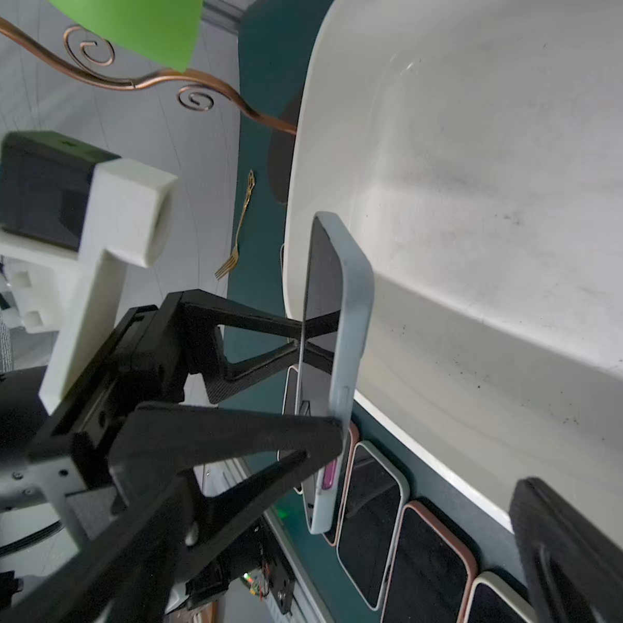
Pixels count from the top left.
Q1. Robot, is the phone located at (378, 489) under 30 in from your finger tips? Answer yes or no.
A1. Yes

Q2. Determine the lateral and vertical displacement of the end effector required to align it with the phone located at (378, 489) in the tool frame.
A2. 1.4 in to the right, then 8.7 in down

